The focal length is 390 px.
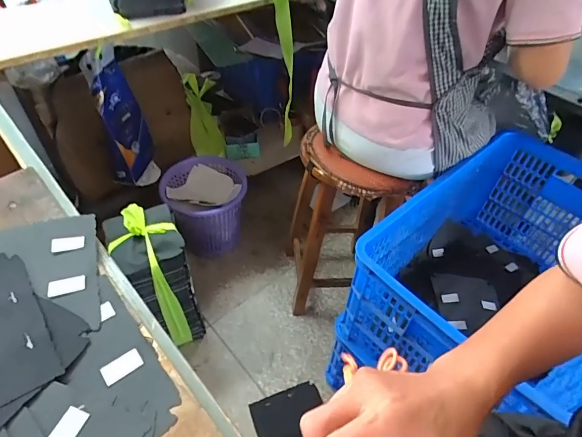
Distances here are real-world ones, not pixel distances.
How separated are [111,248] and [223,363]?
50.4cm

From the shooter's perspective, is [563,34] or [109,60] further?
[109,60]

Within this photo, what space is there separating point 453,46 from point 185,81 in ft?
5.24

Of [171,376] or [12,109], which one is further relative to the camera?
[12,109]

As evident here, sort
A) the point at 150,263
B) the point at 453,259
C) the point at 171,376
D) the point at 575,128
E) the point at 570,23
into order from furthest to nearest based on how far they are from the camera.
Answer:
the point at 575,128
the point at 453,259
the point at 150,263
the point at 570,23
the point at 171,376

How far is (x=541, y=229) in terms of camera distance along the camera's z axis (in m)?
1.03

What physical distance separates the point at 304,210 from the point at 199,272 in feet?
1.58

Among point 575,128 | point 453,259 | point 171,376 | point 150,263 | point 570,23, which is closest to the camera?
point 171,376

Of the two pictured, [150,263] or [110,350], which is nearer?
[110,350]

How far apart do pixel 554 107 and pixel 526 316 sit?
1078 millimetres

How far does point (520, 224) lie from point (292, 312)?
2.391 feet

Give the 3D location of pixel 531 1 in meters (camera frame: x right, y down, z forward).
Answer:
(0.337, -0.305, 0.547)

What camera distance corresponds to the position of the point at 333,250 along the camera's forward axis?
4.815 ft

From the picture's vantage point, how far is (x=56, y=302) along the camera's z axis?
431mm

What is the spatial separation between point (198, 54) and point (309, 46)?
115.3 centimetres

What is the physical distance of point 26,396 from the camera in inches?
13.97

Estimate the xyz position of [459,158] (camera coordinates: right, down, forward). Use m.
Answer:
(0.359, -0.129, 0.834)

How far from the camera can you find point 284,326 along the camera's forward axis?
1280 millimetres

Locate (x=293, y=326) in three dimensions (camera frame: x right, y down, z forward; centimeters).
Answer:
(0.8, 35.3, 128.2)

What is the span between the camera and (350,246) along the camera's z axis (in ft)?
4.85

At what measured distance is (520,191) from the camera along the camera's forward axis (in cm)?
100.7

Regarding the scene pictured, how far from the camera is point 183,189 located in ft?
4.86

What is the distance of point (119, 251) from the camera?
97.0 cm
